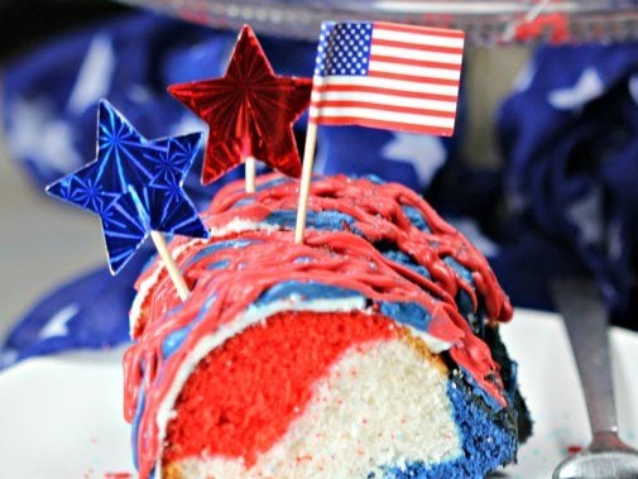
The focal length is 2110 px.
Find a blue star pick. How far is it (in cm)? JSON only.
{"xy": [134, 186], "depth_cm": 47.7}
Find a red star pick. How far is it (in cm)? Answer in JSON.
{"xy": [248, 111], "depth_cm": 49.6}
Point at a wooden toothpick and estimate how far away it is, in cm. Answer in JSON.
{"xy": [305, 182], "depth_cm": 48.7}
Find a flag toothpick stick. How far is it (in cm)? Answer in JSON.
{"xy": [380, 85], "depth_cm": 48.5}
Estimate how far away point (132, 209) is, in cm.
47.8
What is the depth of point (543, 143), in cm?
65.5
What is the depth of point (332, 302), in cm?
47.0
